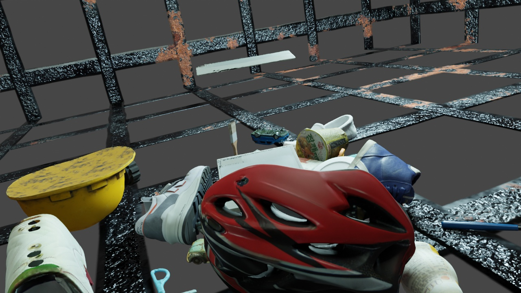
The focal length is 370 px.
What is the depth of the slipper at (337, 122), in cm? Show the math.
Edge pixels: (283, 142), (356, 135)
Actual span across the line of sight ~ 20.6 cm
Span in the image = sqrt((356 - 283)**2 + (142 - 135)**2) = 73 px
Depth = focal length * actual span / span in the image = 370 * 20.6 / 73 = 104.4 cm
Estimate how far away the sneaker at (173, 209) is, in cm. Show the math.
Edge pixels: (196, 166), (174, 243)
Actual span across the line of sight ~ 16.3 cm
Span in the image = sqrt((196 - 174)**2 + (243 - 166)**2) = 80 px
Depth = focal length * actual span / span in the image = 370 * 16.3 / 80 = 75.4 cm
